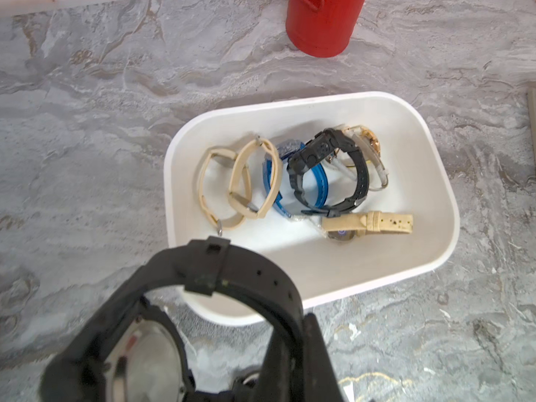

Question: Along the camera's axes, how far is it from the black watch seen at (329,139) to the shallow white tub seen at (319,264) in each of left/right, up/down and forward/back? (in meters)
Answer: Left: 0.006 m, down: 0.111 m and forward: 0.033 m.

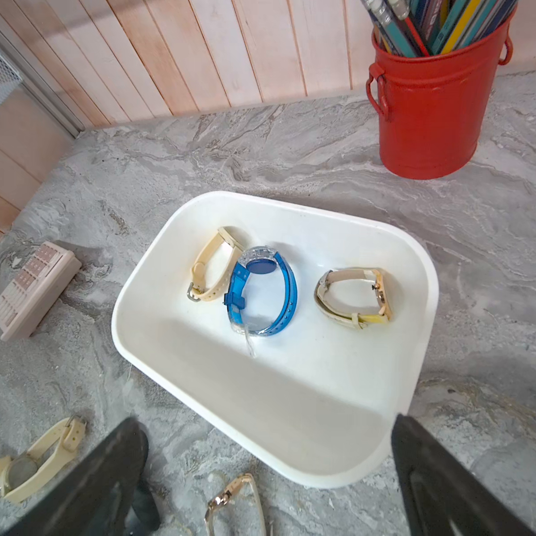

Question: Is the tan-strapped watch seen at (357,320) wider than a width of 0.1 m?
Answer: No.

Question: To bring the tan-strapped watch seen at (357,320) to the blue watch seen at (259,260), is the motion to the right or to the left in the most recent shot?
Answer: Left.

